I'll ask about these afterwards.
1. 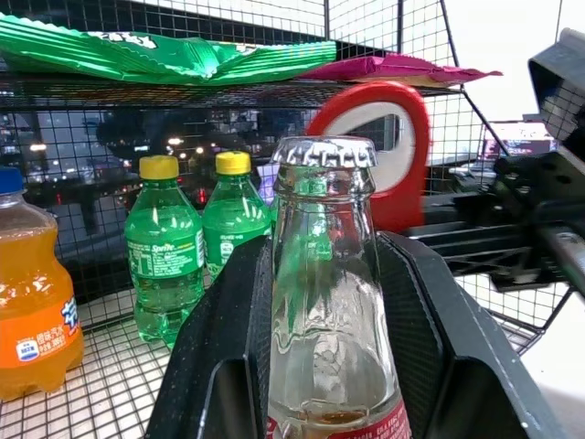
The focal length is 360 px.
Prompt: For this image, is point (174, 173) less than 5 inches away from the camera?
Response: no

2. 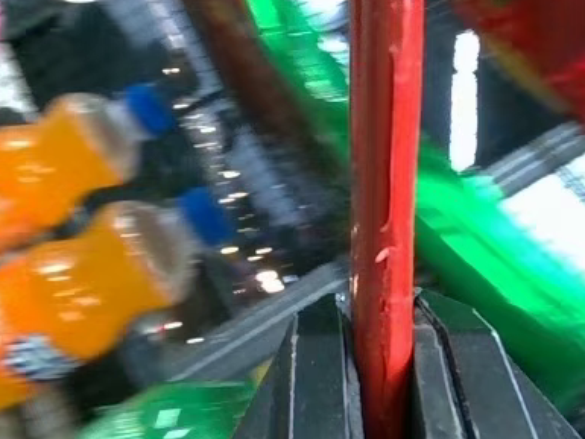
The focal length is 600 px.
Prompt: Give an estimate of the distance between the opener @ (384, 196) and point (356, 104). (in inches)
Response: 0.4 inches

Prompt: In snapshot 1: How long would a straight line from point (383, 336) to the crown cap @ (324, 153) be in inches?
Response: 2.0 inches

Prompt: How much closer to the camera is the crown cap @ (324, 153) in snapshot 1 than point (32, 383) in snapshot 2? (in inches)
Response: 7.2 inches

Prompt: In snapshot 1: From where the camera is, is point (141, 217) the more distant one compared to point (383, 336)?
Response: yes

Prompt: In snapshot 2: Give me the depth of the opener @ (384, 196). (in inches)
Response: 2.6 inches

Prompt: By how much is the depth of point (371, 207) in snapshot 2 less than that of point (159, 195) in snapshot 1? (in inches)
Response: 8.9 inches

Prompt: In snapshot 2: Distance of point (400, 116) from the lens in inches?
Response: 2.6 inches

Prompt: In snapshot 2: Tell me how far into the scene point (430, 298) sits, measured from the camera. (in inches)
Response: 3.4 inches

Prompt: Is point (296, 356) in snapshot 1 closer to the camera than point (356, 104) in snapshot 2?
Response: no

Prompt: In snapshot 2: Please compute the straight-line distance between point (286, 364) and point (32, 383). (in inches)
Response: 9.7 inches

